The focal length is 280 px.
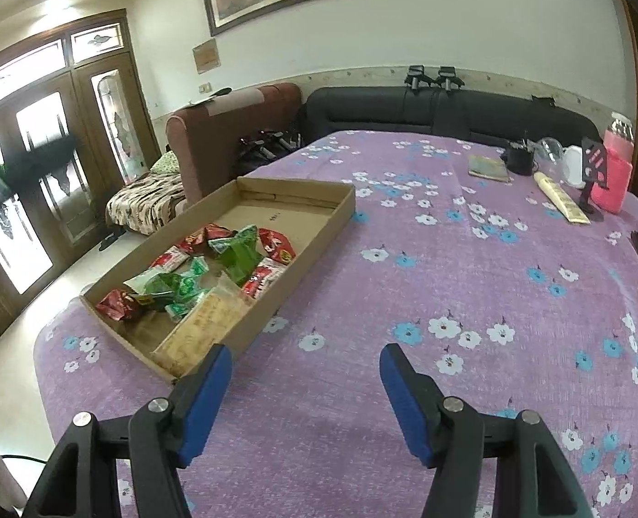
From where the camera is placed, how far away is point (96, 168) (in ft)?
7.079

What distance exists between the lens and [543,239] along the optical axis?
271mm

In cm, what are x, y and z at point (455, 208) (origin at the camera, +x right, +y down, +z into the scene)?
(18.4, -6.9, 34.5)

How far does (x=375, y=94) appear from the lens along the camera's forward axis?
138.7 centimetres

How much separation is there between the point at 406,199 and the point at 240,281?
25.1cm

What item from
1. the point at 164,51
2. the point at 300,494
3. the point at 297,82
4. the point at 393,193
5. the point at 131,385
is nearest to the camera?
the point at 300,494

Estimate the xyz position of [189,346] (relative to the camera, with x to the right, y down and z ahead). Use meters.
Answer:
(-0.097, 0.065, 0.187)

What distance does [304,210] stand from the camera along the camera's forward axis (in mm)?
380

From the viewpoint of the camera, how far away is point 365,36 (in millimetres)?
1336

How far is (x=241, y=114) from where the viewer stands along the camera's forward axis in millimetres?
1372

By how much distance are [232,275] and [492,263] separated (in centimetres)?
26.6

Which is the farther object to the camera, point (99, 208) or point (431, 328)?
point (99, 208)

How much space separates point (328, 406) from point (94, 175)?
127.07 inches

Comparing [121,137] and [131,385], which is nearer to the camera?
[131,385]

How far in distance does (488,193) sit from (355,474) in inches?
16.32

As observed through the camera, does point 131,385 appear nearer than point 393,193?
Yes

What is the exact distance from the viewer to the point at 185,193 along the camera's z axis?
141.5 centimetres

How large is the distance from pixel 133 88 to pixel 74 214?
1.562 metres

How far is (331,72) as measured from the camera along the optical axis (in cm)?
159.7

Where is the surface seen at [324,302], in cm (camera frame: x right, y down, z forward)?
(0.5, 3.8, 24.4)

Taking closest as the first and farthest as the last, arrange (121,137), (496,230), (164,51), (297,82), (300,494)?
(300,494) → (496,230) → (297,82) → (164,51) → (121,137)

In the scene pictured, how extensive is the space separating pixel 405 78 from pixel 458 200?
1.488 metres

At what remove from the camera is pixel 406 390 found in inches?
3.14
